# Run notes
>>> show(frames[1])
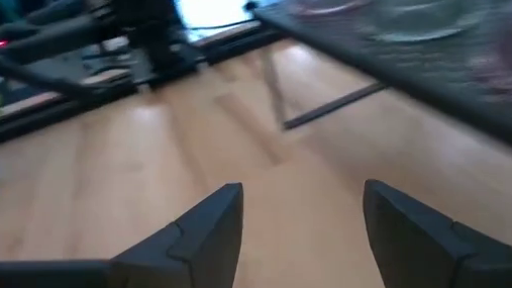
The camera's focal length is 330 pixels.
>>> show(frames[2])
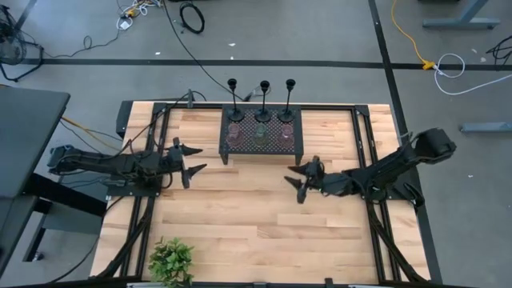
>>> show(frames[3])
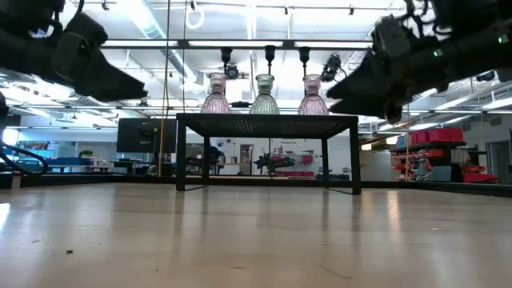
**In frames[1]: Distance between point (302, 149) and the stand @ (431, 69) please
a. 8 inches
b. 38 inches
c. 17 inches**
a

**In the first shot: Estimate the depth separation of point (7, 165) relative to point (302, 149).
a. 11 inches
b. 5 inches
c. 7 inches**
b

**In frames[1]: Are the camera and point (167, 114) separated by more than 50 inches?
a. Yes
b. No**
b

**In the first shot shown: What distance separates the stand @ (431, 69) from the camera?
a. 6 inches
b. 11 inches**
a

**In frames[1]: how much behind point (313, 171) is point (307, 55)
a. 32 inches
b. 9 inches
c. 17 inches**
b

